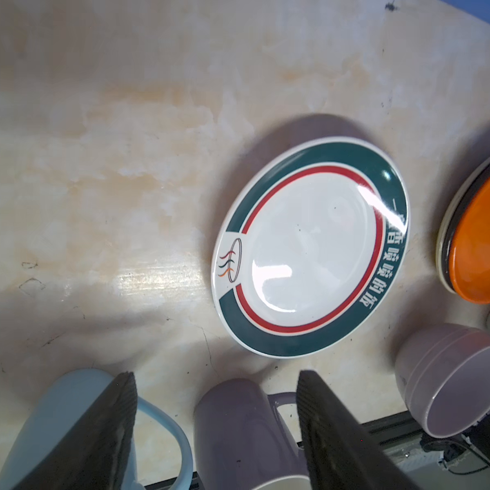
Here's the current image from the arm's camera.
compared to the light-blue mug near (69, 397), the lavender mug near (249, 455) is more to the right in this shot.
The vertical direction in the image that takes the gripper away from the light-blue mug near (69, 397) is up.
